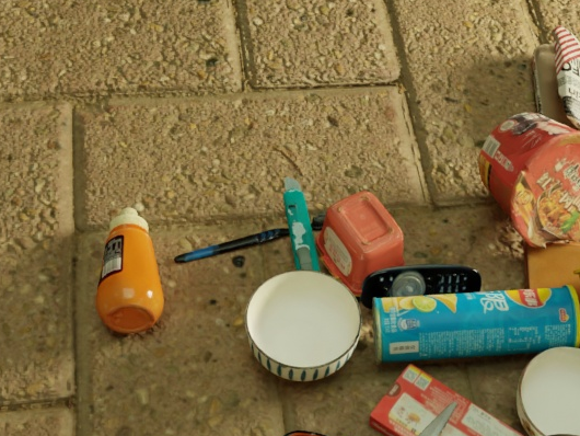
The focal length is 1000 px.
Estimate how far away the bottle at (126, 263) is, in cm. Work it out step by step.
Edge pixels: (130, 206), (130, 334)
Real size ≈ 13.3 cm
Size in pixels = 334 - 206 = 128 px
Distance from the camera = focal length * real size / size in pixels = 1000 * 13.3 / 128 = 103.9 cm
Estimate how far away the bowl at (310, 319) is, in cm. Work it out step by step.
Edge pixels: (245, 325), (361, 325)
Real size ≈ 11.9 cm
Size in pixels = 361 - 245 = 116 px
Distance from the camera = focal length * real size / size in pixels = 1000 * 11.9 / 116 = 102.6 cm
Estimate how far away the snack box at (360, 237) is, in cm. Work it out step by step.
Edge pixels: (351, 194), (400, 265)
Real size ≈ 9.3 cm
Size in pixels = sqrt((400 - 351)^2 + (265 - 194)^2) = 86 px
Distance from the camera = focal length * real size / size in pixels = 1000 * 9.3 / 86 = 108.1 cm
